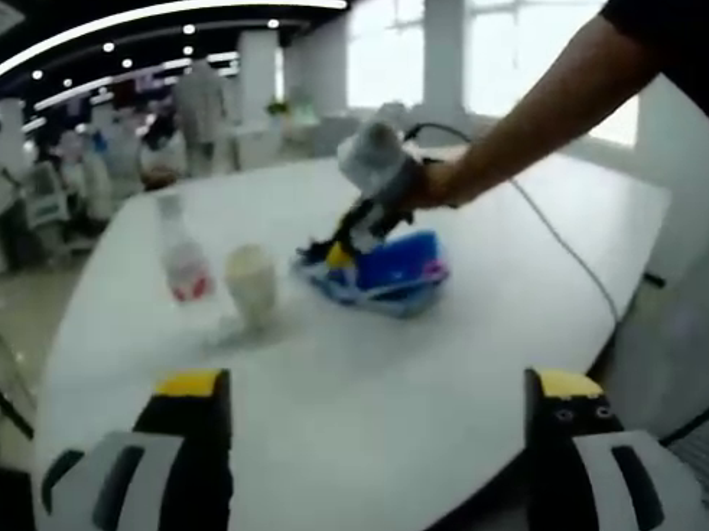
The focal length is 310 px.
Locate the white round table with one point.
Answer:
[332, 426]

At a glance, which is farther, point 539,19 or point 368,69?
point 368,69

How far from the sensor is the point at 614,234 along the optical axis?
54.8 centimetres

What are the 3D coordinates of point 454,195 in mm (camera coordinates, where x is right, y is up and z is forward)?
(104, 73, 305)

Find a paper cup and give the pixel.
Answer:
[249,286]

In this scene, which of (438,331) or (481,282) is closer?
(438,331)

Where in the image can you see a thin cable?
(563, 246)

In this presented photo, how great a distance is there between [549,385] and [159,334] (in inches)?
16.06

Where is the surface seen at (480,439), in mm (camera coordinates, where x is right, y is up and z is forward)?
(104, -152, 217)

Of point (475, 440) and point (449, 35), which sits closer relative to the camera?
point (475, 440)

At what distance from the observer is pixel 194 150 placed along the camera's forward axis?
2.351m

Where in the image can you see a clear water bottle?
(182, 253)

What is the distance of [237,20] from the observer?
3642mm

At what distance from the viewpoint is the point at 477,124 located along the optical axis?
2597 mm

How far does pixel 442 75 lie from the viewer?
271.7 cm

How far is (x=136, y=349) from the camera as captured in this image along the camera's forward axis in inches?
12.00

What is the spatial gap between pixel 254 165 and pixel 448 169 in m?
3.096

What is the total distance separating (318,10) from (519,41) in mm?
4183

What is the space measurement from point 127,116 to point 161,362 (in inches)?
127.59

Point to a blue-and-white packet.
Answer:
(390, 276)

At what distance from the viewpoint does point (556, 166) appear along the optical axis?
1.211m

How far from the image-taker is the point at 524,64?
1.916 metres
